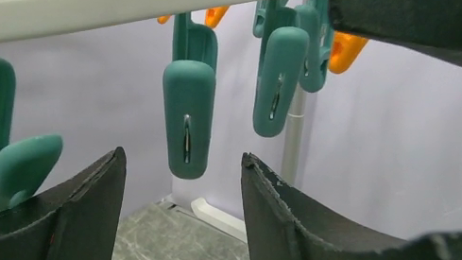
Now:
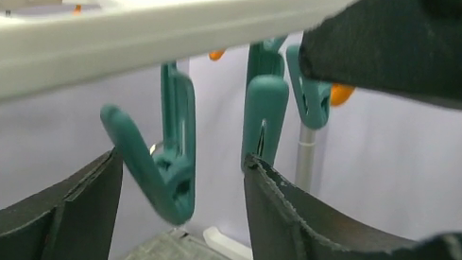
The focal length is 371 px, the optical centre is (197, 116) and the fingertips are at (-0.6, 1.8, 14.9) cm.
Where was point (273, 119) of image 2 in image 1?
[291, 73]
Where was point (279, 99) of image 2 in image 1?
[300, 50]
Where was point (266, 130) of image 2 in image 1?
[283, 85]
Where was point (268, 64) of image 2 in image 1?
[283, 22]
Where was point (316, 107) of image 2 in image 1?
[316, 69]
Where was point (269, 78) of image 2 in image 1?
[291, 30]
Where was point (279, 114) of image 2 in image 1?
[297, 67]
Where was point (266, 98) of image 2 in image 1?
[288, 49]
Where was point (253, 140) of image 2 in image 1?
[268, 95]
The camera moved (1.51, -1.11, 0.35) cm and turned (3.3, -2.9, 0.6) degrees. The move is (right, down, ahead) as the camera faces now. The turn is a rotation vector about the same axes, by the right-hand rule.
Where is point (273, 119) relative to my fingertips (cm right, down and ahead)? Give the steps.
In image 1: (291, 73)
Lens distortion: small
With the camera's turn undone = (291, 73) rotated by (-3.3, 2.9, -0.6) degrees = (310, 93)
Shift in x = 310 - 273 = 37 px
Pixels from centre = 310 - 197 = 113 px
Depth = (focal length × move right - pixels from centre × move ahead) / shift = (371 × 1.51 - 113 × 0.35) / 37 = (560.21 - 39.55) / 37 = 520.66 / 37 = 14.1 cm
Right of the camera = (x - centre x) × depth / focal length = (273 - 197) × 14.1 / 371 = 2.9 cm
Down from the camera = (y - centre y) × depth / focal length = (119 - 116) × 14.1 / 371 = 0.1 cm
From the fingertips = (right, down, depth) - fingertips = (2.9, 0.1, 14.1) - (-0.6, 1.8, 14.9) = (3.5, -1.7, -0.8) cm
Is that point where the fingertips would close? maybe
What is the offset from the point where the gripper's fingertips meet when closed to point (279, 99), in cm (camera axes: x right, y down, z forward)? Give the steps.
In image 1: (300, 50)
Lens distortion: small
With the camera's turn undone = (300, 50) rotated by (-3.3, 2.9, -0.6) degrees = (319, 70)
Shift in x = 319 - 279 = 40 px
Pixels from centre = 319 - 197 = 122 px
Depth = (focal length × move right - pixels from centre × move ahead) / shift = (371 × 1.51 - 122 × 0.35) / 40 = (560.21 - 42.7) / 40 = 517.51 / 40 = 12.9 cm
Right of the camera = (x - centre x) × depth / focal length = (279 - 197) × 12.9 / 371 = 2.9 cm
Down from the camera = (y - centre y) × depth / focal length = (99 - 116) × 12.9 / 371 = -0.6 cm
From the fingertips = (right, down, depth) - fingertips = (2.9, -0.6, 12.9) - (-0.6, 1.8, 14.9) = (3.5, -2.4, -2.0) cm
Is that point where the fingertips would close? no
